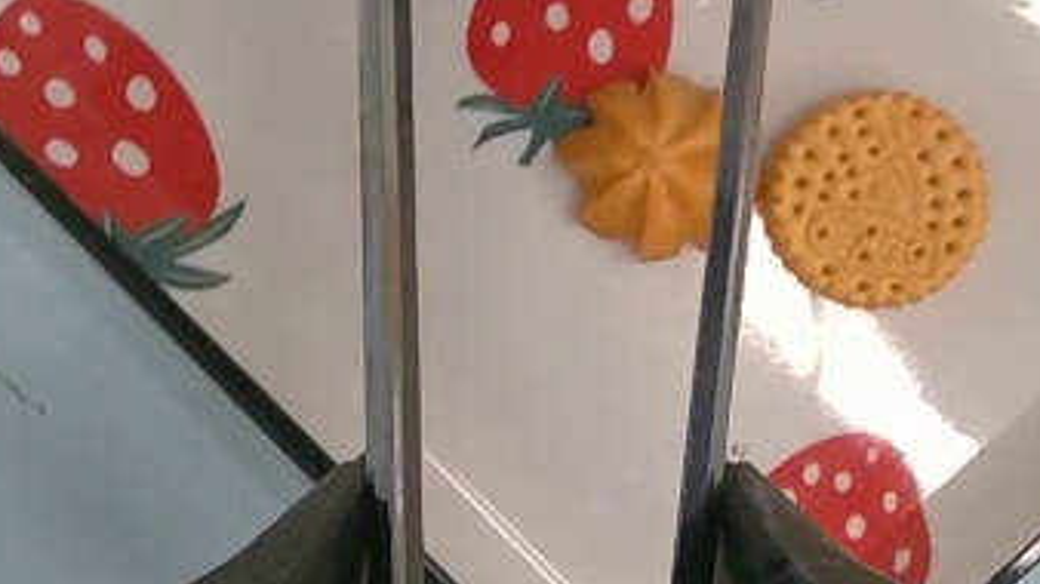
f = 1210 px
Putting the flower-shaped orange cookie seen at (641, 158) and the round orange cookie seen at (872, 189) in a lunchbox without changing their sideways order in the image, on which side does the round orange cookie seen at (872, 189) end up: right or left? right
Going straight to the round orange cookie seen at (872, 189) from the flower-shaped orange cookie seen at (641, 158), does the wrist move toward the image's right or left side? right
